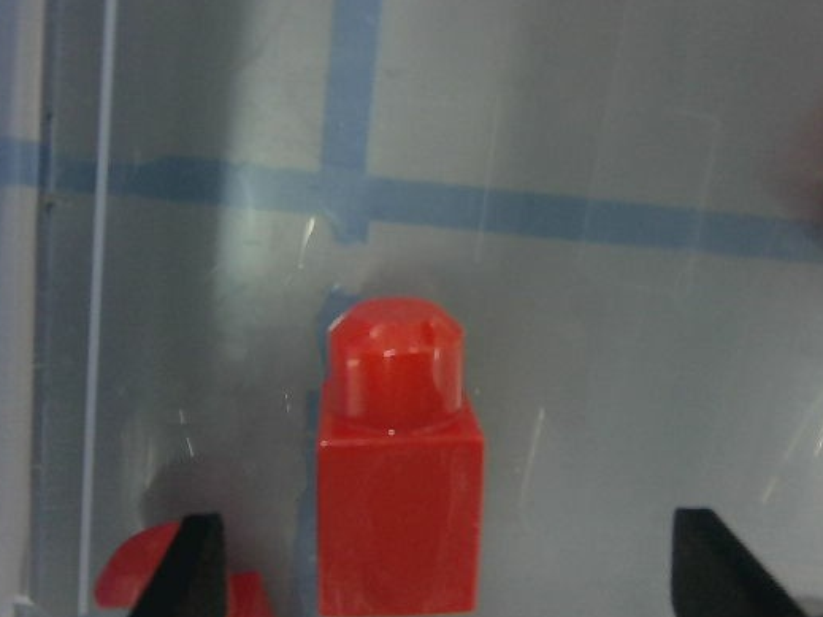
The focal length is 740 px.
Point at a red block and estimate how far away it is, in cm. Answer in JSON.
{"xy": [398, 516], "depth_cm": 13.3}
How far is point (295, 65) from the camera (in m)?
0.151
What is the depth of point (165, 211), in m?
0.157
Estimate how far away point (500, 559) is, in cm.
18.1
